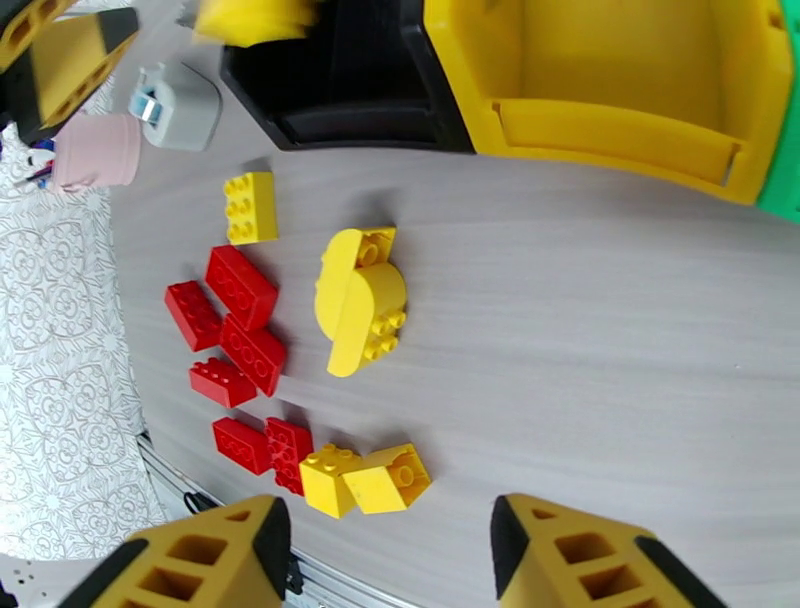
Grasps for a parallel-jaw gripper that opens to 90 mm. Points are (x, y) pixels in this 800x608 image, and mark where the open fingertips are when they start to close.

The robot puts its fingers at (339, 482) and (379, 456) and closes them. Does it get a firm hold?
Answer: No

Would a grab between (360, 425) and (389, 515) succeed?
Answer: Yes

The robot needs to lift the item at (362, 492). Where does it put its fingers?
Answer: [[356, 426], [387, 515]]

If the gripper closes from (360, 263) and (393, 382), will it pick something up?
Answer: No

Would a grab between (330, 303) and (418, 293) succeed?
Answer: Yes

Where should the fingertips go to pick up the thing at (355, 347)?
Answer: [[341, 224], [419, 355]]

